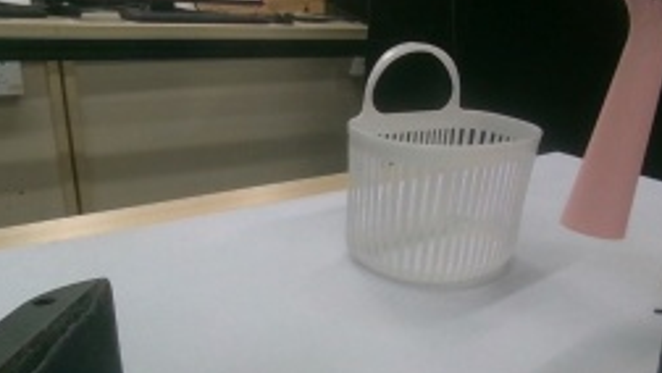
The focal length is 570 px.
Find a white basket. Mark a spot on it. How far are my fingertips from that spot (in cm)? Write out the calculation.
Where the fingertips would meet: at (380, 300), depth ≈ 11.4 cm
White basket: at (440, 164), depth ≈ 32.7 cm
Forward = object depth - fingertip depth = 32.7 - 11.4 = 21.3 cm
Right of the fingertips ≈ 5.2 cm
Down from the fingertips ≈ -6.4 cm
Distance = √(forward² + right² + down²) = √(21.3² + 5.2² + (-6.4)²) = 22.8 cm
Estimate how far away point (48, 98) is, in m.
1.34
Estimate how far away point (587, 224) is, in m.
0.28
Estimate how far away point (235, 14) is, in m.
1.79
